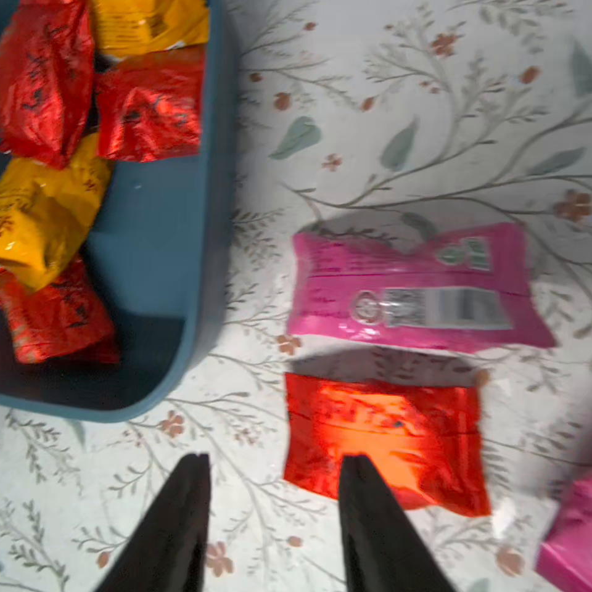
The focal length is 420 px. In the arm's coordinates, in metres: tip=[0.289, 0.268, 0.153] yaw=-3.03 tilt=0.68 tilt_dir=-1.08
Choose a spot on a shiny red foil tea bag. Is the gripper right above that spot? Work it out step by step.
Shiny red foil tea bag: at (405, 425)
Going straight down, the gripper lands at: (349, 386)
Gap right in the picture ≈ 0.026 m
Gap up in the picture ≈ -0.015 m
Picture right, in the arm's axes = (cos(yaw), sin(yaw)) = (cos(-3.03), sin(-3.03)) = (-0.994, -0.111)
Picture up, in the arm's axes = (-sin(yaw), cos(yaw)) = (0.111, -0.994)
Move = gap right × picture right + gap up × picture up = 0.026 × (-0.994, -0.111) + (-0.015) × (0.111, -0.994) = (-0.028, 0.012) m
Goal = tip + move = (0.289, 0.268) + (-0.028, 0.012) = (0.261, 0.280) m
Length of the move = √((-0.028)² + 0.012²) = 0.030 m
Lined up (within 0.02 m)? 0.030 ≥ 0.02, so no
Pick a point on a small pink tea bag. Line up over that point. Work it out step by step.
Small pink tea bag: at (446, 296)
Going straight down, the gripper lands at: (349, 386)
Gap right in the picture ≈ 0.045 m
Gap up in the picture ≈ 0.041 m
Picture right, in the arm's axes = (cos(yaw), sin(yaw)) = (cos(-3.03), sin(-3.03)) = (-0.994, -0.111)
Picture up, in the arm's axes = (-sin(yaw), cos(yaw)) = (0.111, -0.994)
Move = gap right × picture right + gap up × picture up = 0.045 × (-0.994, -0.111) + 0.041 × (0.111, -0.994) = (-0.040, -0.046) m
Goal = tip + move = (0.289, 0.268) + (-0.040, -0.046) = (0.249, 0.222) m
Length of the move = √((-0.040)² + (-0.046)²) = 0.061 m
Lined up already (within 0.02 m)? 0.061 ≥ 0.02, so no
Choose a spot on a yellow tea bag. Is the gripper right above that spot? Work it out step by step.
Yellow tea bag: at (39, 209)
Going straight down, the gripper lands at: (349, 386)
Gap right in the picture ≈ -0.167 m
Gap up in the picture ≈ 0.086 m
Picture right, in the arm's axes = (cos(yaw), sin(yaw)) = (cos(-3.03), sin(-3.03)) = (-0.994, -0.111)
Picture up, in the arm's axes = (-sin(yaw), cos(yaw)) = (0.111, -0.994)
Move = gap right × picture right + gap up × picture up = -0.167 × (-0.994, -0.111) + 0.086 × (0.111, -0.994) = (0.176, -0.067) m
Goal = tip + move = (0.289, 0.268) + (0.176, -0.067) = (0.465, 0.201) m
Length of the move = √(0.176² + (-0.067)²) = 0.188 m
Lined up (within 0.02 m)? 0.188 ≥ 0.02, so no
